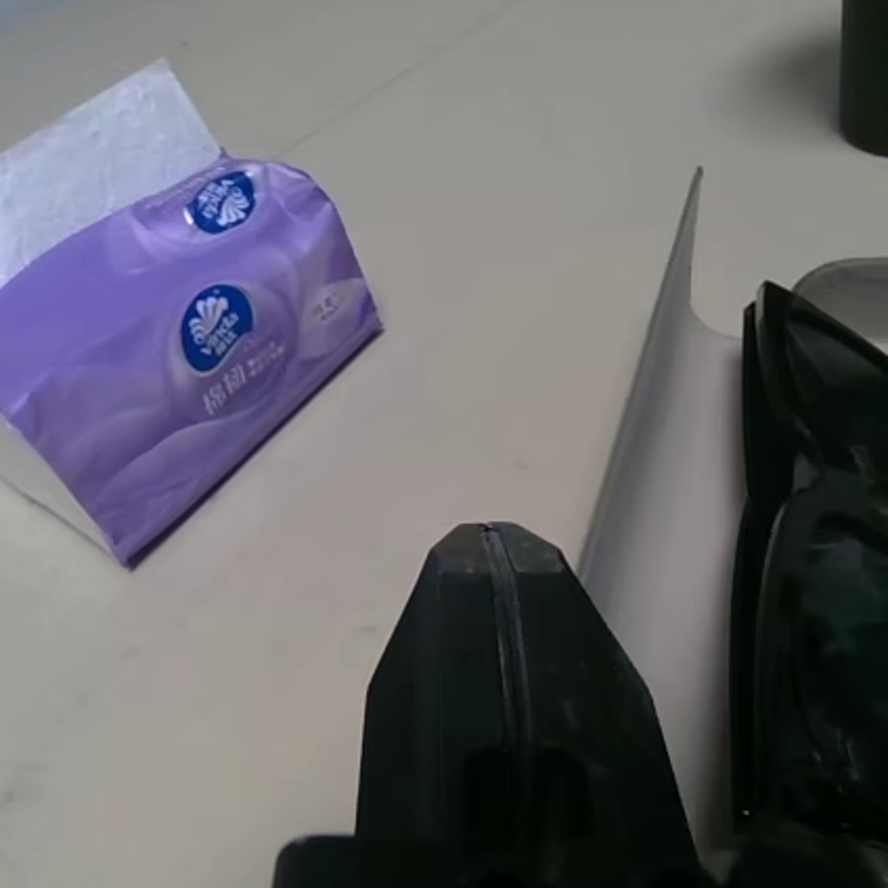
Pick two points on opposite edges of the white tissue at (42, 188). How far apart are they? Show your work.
Physical span ~ 2.8 cm
Opposite edges: (14, 146), (72, 234)
Span in pixels = sqrt((72 - 14)**2 + (234 - 146)**2) = 105 px
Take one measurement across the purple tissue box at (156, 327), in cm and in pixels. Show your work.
Physical span ~ 7.8 cm
Opposite edges: (74, 235), (259, 443)
Span in pixels = sqrt((259 - 74)**2 + (443 - 235)**2) = 278 px
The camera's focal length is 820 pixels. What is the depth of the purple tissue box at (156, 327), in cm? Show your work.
Distance from the camera = focal length * physical span / span in pixels = 820 * 7.8 / 278 = 23.0 cm
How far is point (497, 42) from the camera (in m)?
0.424
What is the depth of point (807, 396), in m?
0.169
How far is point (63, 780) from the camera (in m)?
0.197
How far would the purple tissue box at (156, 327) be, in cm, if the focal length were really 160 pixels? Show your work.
Distance from the camera = focal length * physical span / span in pixels = 160 * 7.8 / 278 = 4.5 cm
